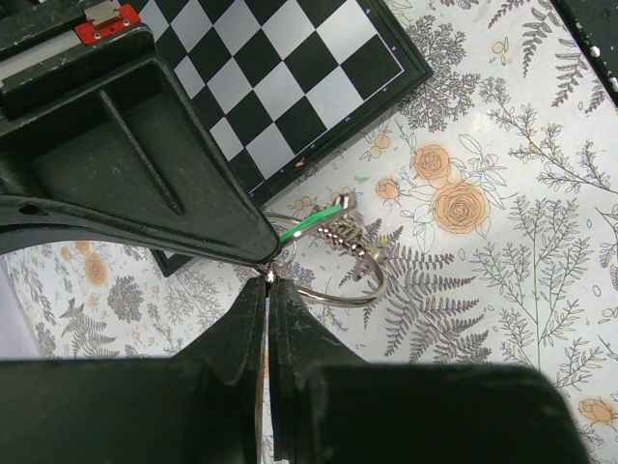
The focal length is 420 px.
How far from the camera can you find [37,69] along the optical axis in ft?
0.389

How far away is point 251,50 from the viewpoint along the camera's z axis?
1.165 feet

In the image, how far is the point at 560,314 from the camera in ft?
1.017

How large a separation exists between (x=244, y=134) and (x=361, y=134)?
0.337 ft

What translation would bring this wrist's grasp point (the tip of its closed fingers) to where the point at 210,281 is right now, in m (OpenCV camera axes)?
(-0.091, 0.032, 0.283)

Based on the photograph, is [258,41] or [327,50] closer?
[327,50]

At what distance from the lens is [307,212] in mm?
378

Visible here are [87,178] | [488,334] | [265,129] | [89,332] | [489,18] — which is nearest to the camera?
[87,178]

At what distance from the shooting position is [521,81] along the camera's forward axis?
30.1 centimetres

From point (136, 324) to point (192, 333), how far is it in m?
0.085

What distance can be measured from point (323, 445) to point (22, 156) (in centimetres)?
14.1

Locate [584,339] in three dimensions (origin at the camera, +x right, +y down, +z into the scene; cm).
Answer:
(19.6, 7.7, 30.6)

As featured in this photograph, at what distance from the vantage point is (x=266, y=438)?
3.05 inches

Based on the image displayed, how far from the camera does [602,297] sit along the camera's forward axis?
11.77 inches

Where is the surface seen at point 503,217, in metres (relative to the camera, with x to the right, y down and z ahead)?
(0.143, -0.010, 0.317)

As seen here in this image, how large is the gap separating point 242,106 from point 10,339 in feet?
1.694

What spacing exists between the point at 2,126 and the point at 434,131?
0.933 ft

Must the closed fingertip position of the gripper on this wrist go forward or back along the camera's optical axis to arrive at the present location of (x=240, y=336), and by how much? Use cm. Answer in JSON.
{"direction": "back", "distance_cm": 6.0}

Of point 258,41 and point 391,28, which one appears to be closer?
point 391,28

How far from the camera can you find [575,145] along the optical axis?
0.963 feet

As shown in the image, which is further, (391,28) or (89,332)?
(89,332)

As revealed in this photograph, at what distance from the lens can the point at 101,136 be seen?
0.138 metres

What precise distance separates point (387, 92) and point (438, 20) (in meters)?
0.064

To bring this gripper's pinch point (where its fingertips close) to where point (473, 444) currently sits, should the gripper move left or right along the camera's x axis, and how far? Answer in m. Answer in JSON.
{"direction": "right", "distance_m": 0.025}

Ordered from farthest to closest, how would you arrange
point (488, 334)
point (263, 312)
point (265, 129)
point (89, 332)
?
point (89, 332)
point (265, 129)
point (488, 334)
point (263, 312)

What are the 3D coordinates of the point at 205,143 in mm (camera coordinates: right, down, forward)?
(-36, -31, 142)

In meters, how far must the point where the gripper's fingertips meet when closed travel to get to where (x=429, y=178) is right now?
0.222
